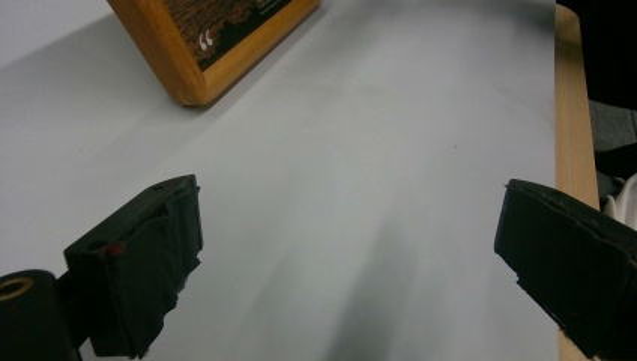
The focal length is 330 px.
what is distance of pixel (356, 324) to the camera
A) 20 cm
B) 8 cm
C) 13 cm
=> C) 13 cm
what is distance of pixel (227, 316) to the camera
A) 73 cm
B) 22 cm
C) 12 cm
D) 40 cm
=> C) 12 cm
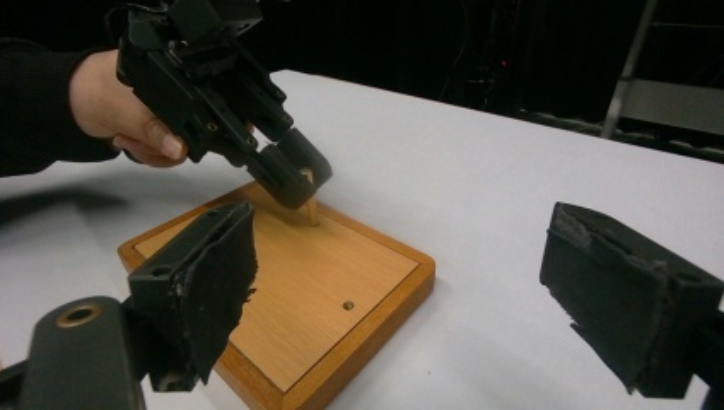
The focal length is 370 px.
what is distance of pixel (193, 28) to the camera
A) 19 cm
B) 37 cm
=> A) 19 cm
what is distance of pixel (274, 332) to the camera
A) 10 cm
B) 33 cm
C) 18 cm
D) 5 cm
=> C) 18 cm
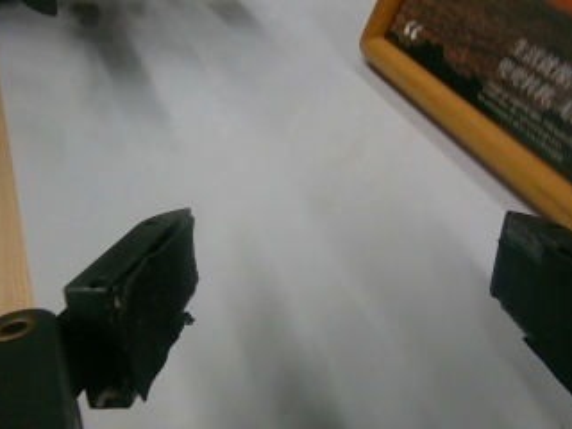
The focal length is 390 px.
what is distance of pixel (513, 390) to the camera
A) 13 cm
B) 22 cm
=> A) 13 cm
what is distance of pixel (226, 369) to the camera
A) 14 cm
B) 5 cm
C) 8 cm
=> A) 14 cm
